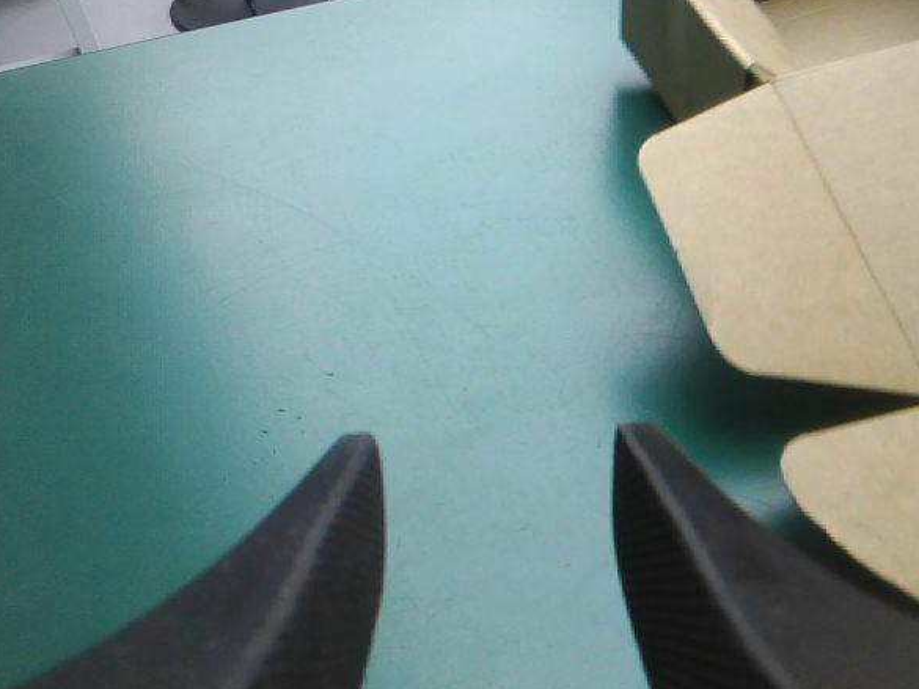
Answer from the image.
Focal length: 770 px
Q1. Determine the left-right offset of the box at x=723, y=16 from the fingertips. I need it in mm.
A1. 134 right

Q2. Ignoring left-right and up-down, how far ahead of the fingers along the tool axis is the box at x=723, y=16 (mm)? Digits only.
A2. 362

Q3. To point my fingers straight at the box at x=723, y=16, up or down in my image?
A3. up

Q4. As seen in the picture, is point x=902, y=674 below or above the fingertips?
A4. below

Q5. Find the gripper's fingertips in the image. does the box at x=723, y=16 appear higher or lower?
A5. higher

